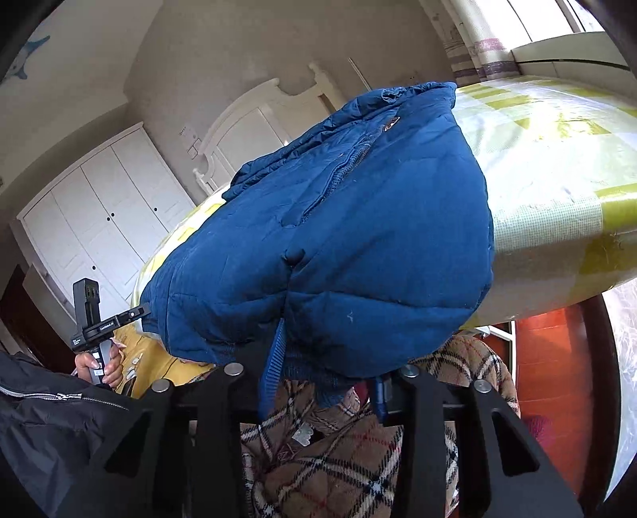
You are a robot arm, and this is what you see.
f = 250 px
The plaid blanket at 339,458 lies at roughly 0.157 metres from the camera.
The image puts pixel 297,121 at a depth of 1.302 metres.
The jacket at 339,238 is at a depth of 0.084 metres.
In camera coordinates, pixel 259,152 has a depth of 1.563 metres.
